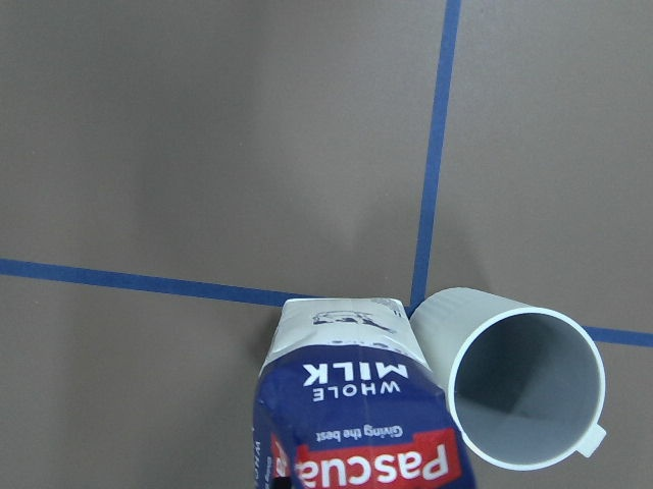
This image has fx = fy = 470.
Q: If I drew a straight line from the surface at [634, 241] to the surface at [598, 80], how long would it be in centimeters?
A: About 11.8 centimetres apart.
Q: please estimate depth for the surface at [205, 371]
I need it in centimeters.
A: The camera is 31.4 centimetres from the surface at [205, 371].
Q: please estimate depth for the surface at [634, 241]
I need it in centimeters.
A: It's 34.2 centimetres away.
